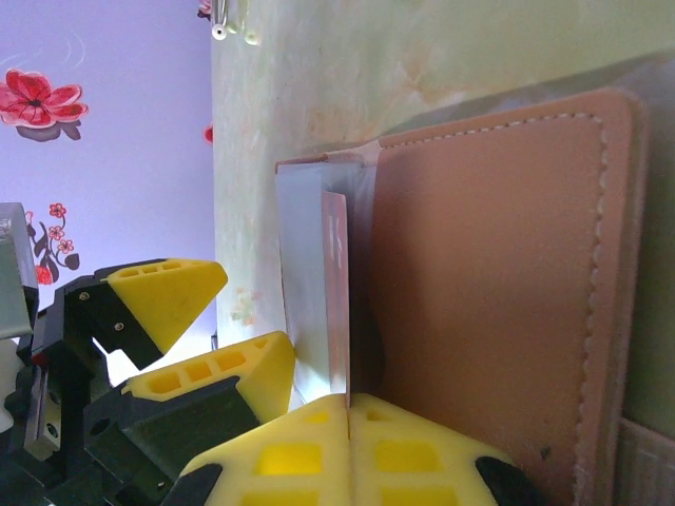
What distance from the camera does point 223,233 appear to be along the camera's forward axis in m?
0.474

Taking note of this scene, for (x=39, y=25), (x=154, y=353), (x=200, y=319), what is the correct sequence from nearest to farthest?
1. (x=154, y=353)
2. (x=39, y=25)
3. (x=200, y=319)

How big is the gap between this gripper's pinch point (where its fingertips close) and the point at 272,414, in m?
0.068

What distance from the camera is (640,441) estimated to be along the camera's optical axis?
5.2cm

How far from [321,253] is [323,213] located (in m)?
0.015

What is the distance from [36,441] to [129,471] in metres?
0.035

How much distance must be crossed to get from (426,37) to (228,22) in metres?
0.337

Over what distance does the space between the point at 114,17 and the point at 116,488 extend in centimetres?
62.1

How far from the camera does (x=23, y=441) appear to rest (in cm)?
13.6

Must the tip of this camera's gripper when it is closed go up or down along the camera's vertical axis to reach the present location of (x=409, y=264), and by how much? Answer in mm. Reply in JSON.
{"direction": "up", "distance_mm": 34}

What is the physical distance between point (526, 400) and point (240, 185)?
0.306 metres

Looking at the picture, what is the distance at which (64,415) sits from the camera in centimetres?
16.2

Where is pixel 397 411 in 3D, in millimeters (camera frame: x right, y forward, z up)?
(11, 81, -31)

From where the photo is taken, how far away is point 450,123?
8.1 centimetres

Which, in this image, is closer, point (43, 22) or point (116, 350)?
point (116, 350)

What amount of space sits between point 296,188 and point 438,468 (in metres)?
0.102

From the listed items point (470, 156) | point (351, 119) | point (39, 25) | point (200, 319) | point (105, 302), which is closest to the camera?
point (470, 156)

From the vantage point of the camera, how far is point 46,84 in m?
0.533

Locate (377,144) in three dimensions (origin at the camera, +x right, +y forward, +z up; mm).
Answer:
(10, 111, 29)

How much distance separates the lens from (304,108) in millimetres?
177

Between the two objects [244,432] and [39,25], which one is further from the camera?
[39,25]

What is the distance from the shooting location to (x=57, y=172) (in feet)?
1.816

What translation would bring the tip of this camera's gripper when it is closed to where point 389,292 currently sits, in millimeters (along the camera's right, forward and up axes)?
(11, 12, 27)

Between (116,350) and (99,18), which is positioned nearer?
(116,350)

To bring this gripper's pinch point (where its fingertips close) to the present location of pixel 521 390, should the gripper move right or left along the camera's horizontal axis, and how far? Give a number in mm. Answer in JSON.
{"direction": "right", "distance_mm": 28}

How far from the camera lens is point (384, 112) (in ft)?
0.367

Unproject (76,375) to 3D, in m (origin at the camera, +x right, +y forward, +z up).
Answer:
(-0.116, 0.179, -0.054)
